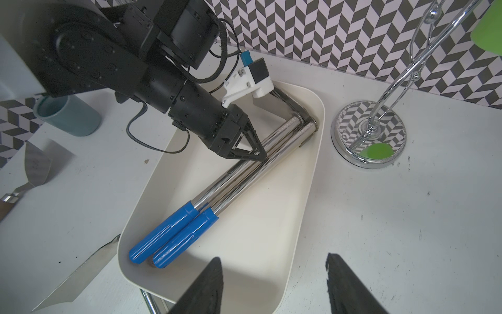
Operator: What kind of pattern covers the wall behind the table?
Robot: The wall has a repeating geometric pattern of dark and light shapes.
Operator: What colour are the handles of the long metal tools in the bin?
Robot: Blue
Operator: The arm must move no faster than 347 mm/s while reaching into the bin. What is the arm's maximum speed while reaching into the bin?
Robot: 347 mm/s
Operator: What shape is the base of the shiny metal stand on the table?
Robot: The base of the stand is round.
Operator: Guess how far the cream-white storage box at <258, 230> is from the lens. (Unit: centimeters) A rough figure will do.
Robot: 32 centimeters
